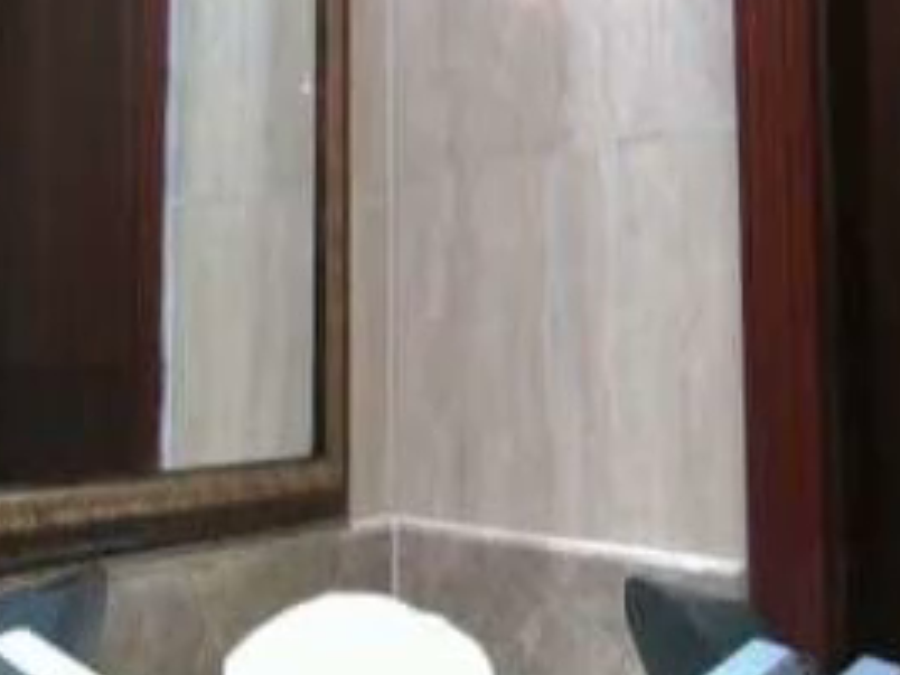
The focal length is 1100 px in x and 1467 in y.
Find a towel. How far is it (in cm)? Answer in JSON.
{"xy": [357, 663], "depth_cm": 84.3}
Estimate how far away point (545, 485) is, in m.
1.045
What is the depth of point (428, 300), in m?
1.144
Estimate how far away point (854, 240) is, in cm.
92.5
